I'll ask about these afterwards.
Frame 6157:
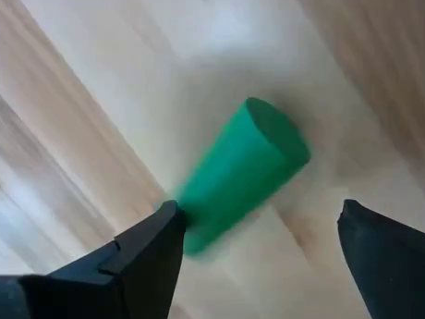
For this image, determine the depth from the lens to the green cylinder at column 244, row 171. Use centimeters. Judging by eye, the green cylinder at column 244, row 171 is 8.9 cm from the camera.
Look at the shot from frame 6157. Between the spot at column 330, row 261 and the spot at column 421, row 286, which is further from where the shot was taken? Checking the spot at column 421, row 286 against the spot at column 330, row 261, the farther from the camera turns out to be the spot at column 330, row 261.
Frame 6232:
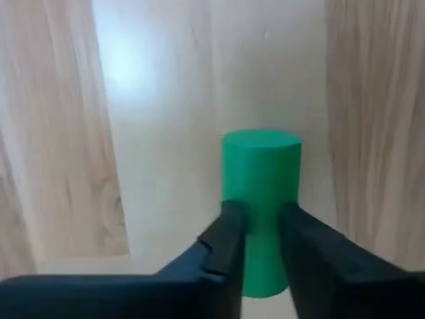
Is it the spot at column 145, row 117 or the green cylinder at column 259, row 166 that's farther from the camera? Between the spot at column 145, row 117 and the green cylinder at column 259, row 166, the greater distance from the camera belongs to the spot at column 145, row 117.
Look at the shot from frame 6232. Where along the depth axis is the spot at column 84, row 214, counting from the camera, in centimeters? The z-distance from the camera to the spot at column 84, row 214 is 13.1 cm.
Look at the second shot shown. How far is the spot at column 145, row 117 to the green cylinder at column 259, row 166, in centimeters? The distance separating the spot at column 145, row 117 and the green cylinder at column 259, row 166 is roughly 5.1 cm.
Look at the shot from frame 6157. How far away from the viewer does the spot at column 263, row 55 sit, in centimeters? The spot at column 263, row 55 sits 10.2 cm from the camera.
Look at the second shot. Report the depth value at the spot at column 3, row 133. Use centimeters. Measured from the camera, the spot at column 3, row 133 is 12.1 cm away.
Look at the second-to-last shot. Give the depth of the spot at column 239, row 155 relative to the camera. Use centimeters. The range from the camera to the spot at column 239, row 155 is 8.9 cm.
